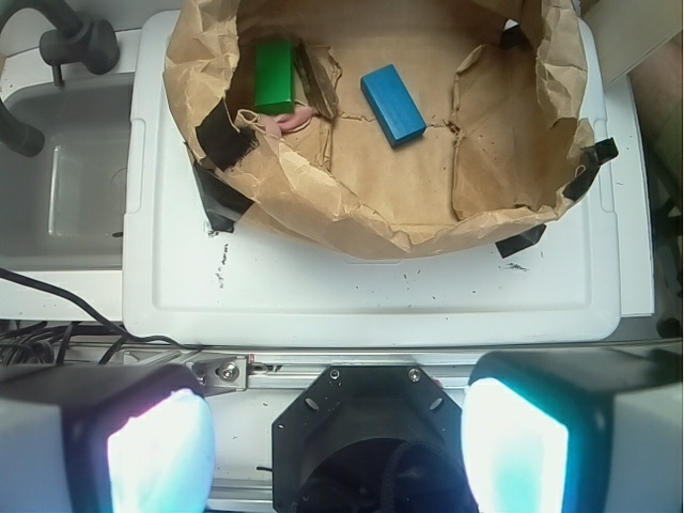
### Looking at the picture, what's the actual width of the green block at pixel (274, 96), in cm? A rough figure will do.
3 cm

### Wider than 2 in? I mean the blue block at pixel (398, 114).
no

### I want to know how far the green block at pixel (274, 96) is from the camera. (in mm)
271 mm

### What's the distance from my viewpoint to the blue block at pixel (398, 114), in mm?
278 mm

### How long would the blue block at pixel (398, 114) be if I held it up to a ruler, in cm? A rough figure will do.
6 cm

